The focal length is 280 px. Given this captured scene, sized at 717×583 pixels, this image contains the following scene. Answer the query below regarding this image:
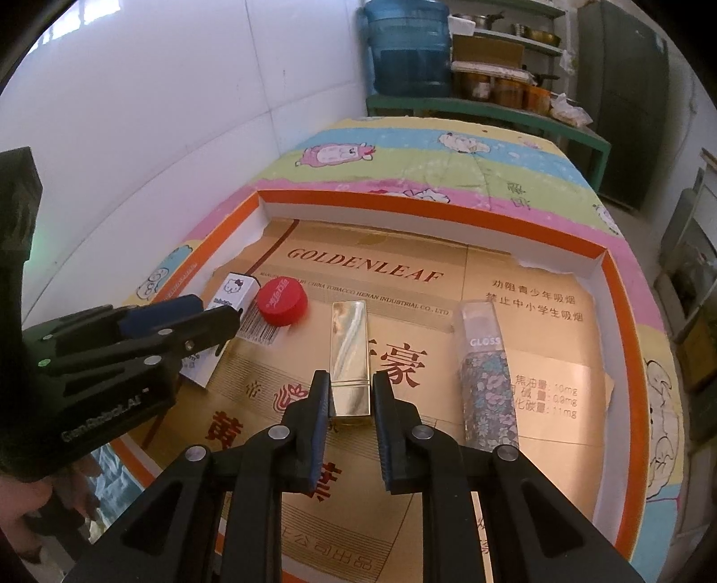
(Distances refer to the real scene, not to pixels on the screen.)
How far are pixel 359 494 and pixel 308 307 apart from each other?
4.31 inches

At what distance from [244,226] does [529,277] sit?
0.761 ft

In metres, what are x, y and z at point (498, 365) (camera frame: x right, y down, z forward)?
(0.064, 0.026, 0.109)

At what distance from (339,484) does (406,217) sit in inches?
7.02

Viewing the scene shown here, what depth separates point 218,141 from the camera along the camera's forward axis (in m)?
0.28

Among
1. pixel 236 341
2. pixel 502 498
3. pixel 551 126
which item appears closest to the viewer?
pixel 502 498

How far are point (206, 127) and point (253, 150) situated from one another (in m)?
0.10

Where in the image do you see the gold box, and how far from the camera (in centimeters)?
(350,359), 12.1 centimeters

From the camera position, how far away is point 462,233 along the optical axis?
0.615 ft

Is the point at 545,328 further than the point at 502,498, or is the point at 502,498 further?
the point at 545,328

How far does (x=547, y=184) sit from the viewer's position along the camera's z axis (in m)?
0.26

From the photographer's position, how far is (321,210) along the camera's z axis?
8.66 inches

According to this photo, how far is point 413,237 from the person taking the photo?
203 mm

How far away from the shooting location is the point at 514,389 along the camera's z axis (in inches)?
4.70

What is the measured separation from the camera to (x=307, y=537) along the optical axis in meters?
0.09

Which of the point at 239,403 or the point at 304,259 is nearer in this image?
the point at 239,403

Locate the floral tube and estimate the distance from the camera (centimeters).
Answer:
[487,377], 10.7 centimeters

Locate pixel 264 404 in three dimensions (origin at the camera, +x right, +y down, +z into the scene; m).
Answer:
(-0.047, 0.051, 0.133)

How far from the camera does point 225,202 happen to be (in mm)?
305
